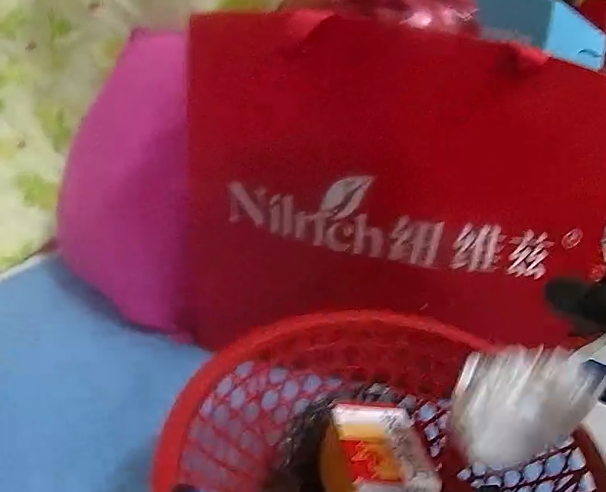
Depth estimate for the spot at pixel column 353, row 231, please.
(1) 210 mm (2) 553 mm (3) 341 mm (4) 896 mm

(3)

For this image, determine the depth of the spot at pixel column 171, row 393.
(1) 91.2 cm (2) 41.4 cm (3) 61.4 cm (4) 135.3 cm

(2)

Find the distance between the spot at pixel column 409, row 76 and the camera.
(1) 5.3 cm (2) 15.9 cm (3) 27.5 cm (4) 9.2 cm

(3)

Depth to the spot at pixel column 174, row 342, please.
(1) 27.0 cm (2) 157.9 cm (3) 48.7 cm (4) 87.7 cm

(3)

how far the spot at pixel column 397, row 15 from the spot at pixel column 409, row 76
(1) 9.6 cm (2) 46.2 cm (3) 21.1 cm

(3)

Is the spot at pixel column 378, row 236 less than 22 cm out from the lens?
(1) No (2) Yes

(1)

